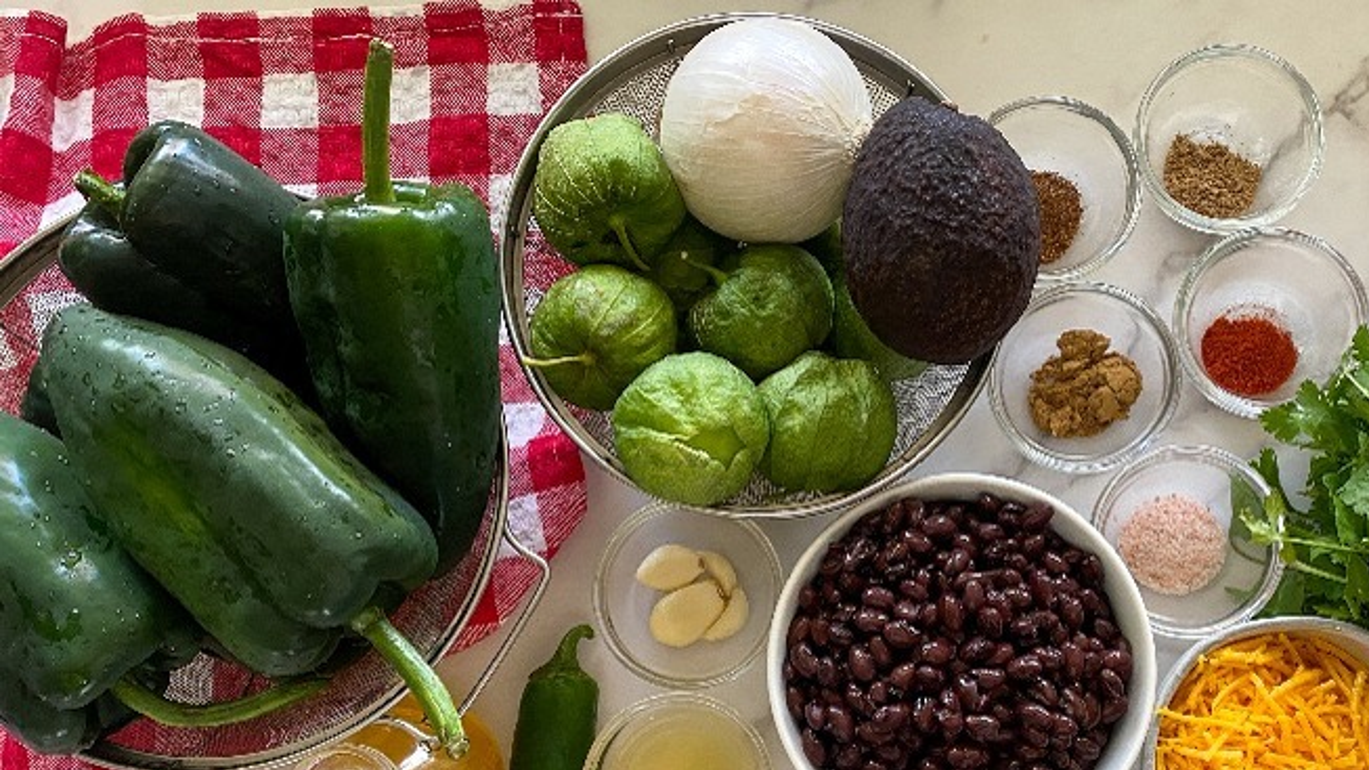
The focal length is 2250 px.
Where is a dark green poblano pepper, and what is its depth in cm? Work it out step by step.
Position in the image: (405, 330)
Edges: (372, 45), (451, 565)
Size in the image = √((451 - 372)² + (565 - 45)²) = 526 px
Actual size ≈ 19.0 cm
Depth = focal length × actual size / size in the image = 2250 × 19.0 / 526 = 81.3 cm
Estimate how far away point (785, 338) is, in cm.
87.0
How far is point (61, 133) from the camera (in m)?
0.95
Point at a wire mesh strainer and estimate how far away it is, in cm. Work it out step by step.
Position in the image: (544, 265)
Edges: (581, 80), (887, 483)
Size in the image = √((887 - 581)² + (483 - 80)²) = 506 px
Actual size ≈ 20.5 cm
Depth = focal length × actual size / size in the image = 2250 × 20.5 / 506 = 91.2 cm
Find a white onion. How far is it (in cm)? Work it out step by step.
Position in the image: (764, 129)
Edges: (755, 242), (772, 19)
Size in the image = √((772 - 755)² + (242 - 19)²) = 224 px
Actual size ≈ 8.4 cm
Depth = focal length × actual size / size in the image = 2250 × 8.4 / 224 = 84.4 cm
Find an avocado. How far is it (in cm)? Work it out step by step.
Position in the image: (940, 233)
Edges: (929, 101), (950, 361)
Size in the image = √((950 - 929)² + (361 - 101)²) = 261 px
Actual size ≈ 9.6 cm
Depth = focal length × actual size / size in the image = 2250 × 9.6 / 261 = 82.8 cm
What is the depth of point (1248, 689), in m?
0.90
